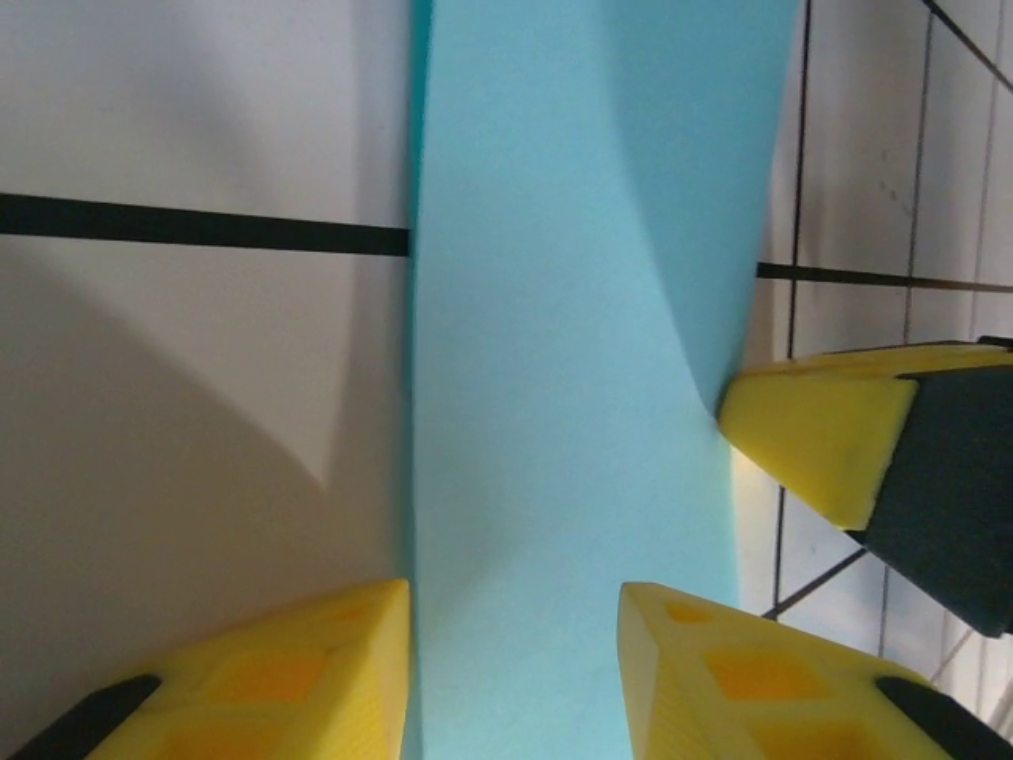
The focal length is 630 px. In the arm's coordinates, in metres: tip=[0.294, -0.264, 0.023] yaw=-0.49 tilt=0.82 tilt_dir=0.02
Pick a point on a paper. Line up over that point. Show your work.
Paper: at (569, 319)
Going straight down, the gripper lands at: (456, 584)
Offset right in the image ≈ 0.027 m
Offset up in the image ≈ 0.044 m
Image right, in the arm's axes = (cos(yaw), sin(yaw)) = (cos(-0.49), sin(-0.49)) = (0.882, -0.471)
Image up, in the arm's axes = (-sin(yaw), cos(yaw)) = (0.471, 0.882)
Move = offset right × image right + offset up × image up = 0.027 × (0.882, -0.471) + 0.044 × (0.471, 0.882) = (0.045, 0.026) m
New position = tip + move = (0.294, -0.264) + (0.045, 0.026) = (0.339, -0.238) m
Length of the move = √(0.045² + 0.026²) = 0.052 m
Lined up to begin with (within 0.02 m)? 0.052 ≥ 0.02, so no
